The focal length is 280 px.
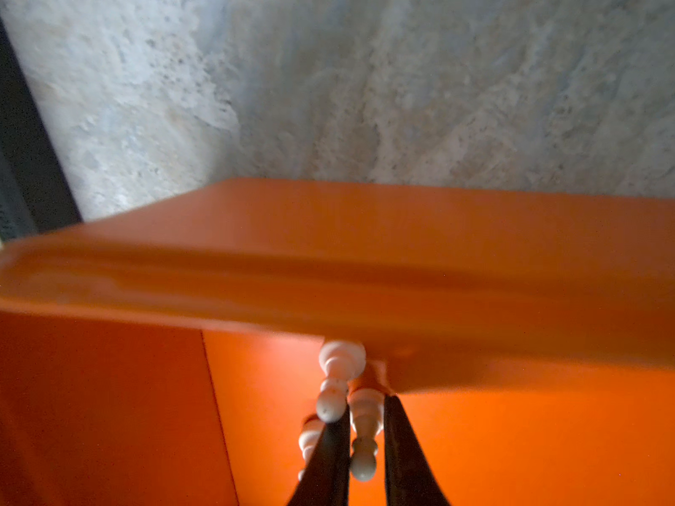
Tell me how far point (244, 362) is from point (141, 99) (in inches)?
3.31

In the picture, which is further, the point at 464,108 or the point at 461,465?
the point at 461,465

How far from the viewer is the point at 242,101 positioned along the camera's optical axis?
0.261ft

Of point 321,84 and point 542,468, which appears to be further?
point 542,468

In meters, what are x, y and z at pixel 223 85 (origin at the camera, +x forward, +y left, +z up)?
(0.079, 0.030, 0.042)

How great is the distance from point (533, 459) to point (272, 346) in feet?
0.345

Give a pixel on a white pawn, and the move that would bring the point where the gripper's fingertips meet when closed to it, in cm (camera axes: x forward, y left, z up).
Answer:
[363,437], offset (-0.2, -0.1, -0.7)

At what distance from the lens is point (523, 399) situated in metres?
0.093

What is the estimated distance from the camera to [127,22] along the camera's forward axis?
7.8cm

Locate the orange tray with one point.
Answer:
(387, 271)

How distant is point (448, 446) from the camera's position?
0.351 feet

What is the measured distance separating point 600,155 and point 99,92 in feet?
0.446

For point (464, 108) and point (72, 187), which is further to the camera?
point (72, 187)

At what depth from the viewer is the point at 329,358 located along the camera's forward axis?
3.60 inches

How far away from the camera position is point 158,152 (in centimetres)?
9.0

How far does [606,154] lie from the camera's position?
66mm

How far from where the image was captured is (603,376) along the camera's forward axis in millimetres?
84

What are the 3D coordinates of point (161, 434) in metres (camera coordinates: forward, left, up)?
(0.092, 0.052, -0.051)

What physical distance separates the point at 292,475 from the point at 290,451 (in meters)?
0.015
